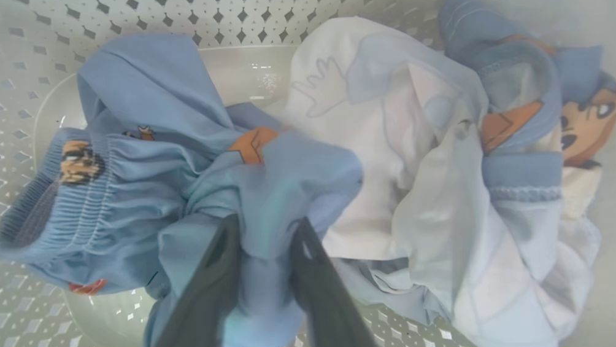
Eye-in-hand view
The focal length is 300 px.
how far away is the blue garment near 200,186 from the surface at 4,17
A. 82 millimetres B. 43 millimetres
A
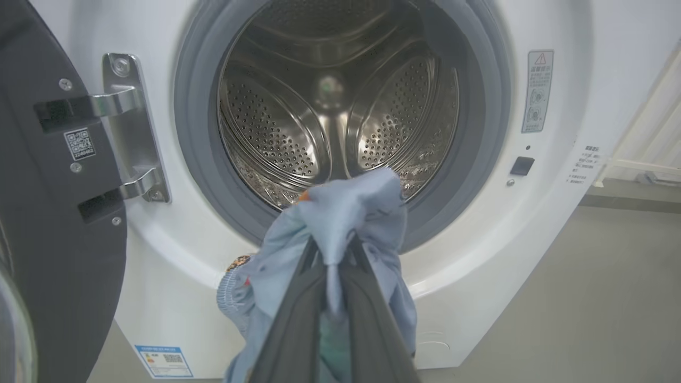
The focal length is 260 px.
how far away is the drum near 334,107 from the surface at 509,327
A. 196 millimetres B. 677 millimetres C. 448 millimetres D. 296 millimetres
B
